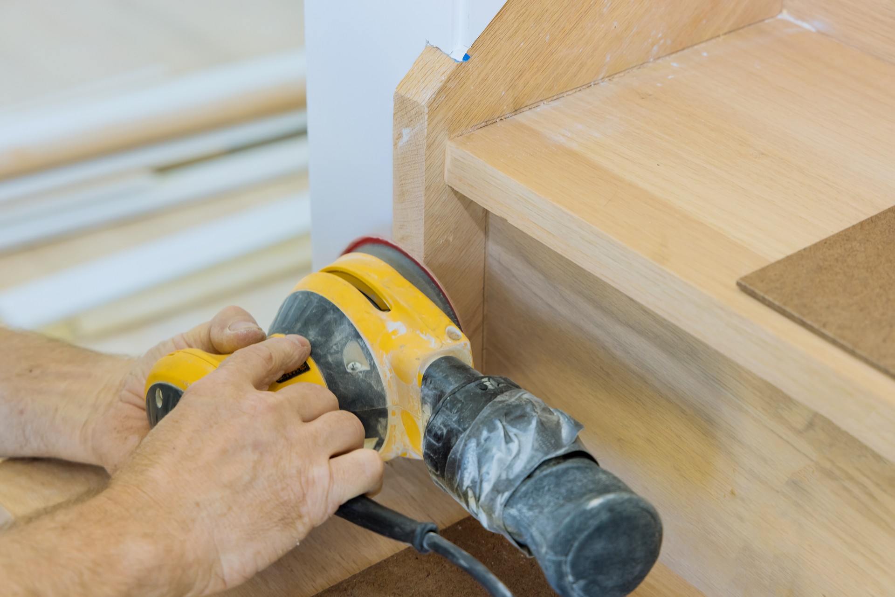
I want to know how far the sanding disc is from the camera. About 76.0 cm.
